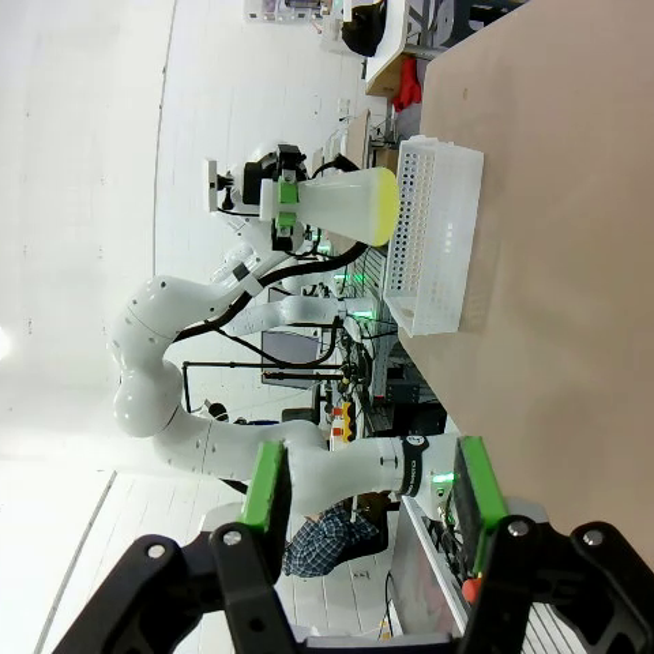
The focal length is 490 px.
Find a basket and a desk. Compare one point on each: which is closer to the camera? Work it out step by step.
Basket: at (438, 240), depth: about 69.5 cm
Desk: at (623, 273), depth: about 36.2 cm
Depths: 36.2 < 69.5
Answer: desk
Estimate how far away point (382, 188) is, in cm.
60.3
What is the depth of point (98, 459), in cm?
365.9
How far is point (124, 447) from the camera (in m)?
3.875
